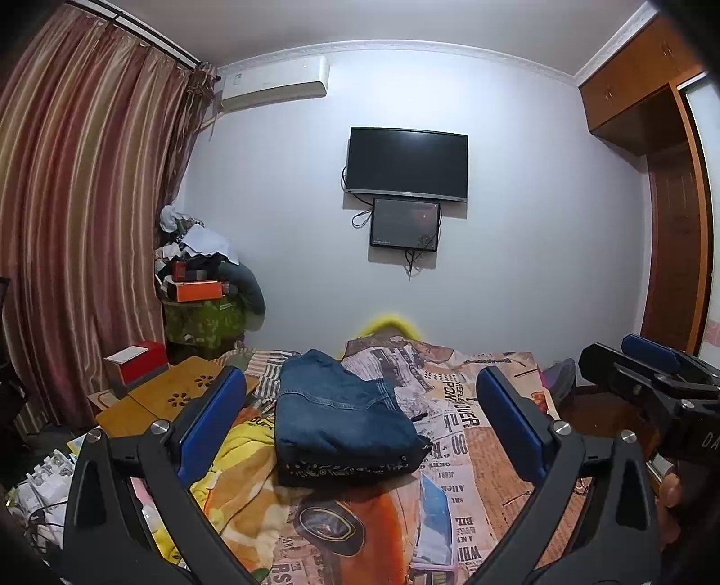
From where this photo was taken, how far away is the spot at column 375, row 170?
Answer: 1.53 m
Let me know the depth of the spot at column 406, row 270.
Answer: 1.66 m
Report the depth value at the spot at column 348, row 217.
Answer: 1.67 m
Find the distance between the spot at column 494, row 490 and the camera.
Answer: 0.37 m
